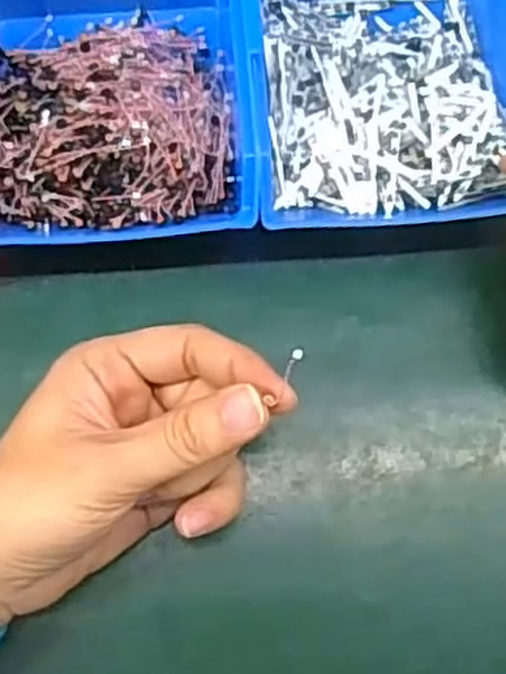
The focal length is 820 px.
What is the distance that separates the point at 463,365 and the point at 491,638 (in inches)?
4.49

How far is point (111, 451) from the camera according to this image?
26.8cm

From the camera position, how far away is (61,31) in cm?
39.3

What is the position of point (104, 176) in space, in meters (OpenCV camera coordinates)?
(-0.061, -0.065, 0.333)

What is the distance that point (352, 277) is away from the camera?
371 millimetres

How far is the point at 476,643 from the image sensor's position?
1.099 feet

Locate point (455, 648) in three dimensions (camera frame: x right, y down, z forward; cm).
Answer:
(8.3, 12.7, 33.4)

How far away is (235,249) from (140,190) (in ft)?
0.218

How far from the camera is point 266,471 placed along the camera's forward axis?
13.75 inches

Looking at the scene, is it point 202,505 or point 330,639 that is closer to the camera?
point 202,505

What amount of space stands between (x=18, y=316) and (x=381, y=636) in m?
0.207

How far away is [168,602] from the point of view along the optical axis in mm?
335

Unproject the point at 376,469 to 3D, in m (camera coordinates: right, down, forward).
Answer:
(0.053, 0.057, 0.351)

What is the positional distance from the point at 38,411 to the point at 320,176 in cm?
15.3

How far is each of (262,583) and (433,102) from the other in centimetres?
21.2

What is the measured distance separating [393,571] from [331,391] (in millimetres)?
80

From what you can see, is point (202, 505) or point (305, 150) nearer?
point (202, 505)

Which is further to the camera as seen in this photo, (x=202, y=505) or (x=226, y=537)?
(x=226, y=537)

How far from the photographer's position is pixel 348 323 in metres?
0.364

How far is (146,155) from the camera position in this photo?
33.8cm

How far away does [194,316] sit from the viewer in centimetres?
36.2
